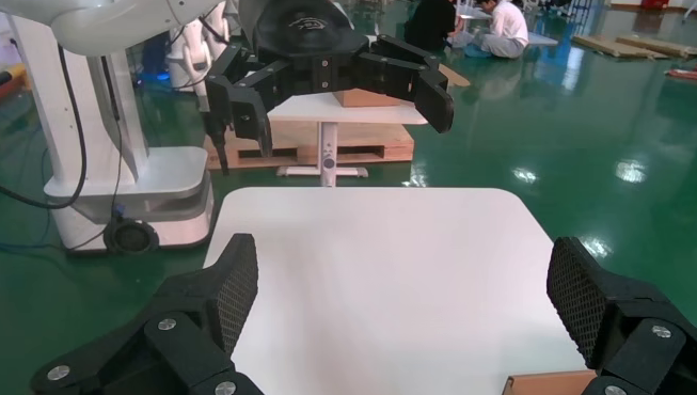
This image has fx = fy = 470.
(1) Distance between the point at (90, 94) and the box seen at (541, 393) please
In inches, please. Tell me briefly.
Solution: distance from the point at (90, 94) to the box seen at (541, 393) is roughly 59.5 in
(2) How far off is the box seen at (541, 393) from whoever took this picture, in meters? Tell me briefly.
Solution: From the lens, the box seen at (541, 393) is about 0.471 m away.
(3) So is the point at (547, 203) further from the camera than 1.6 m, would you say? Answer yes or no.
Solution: Yes
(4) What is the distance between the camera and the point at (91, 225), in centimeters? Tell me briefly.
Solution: The point at (91, 225) is at a depth of 171.2 cm.
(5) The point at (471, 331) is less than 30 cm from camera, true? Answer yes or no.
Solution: No
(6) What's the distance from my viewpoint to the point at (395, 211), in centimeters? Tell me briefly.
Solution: The camera is separated from the point at (395, 211) by 83.8 cm.
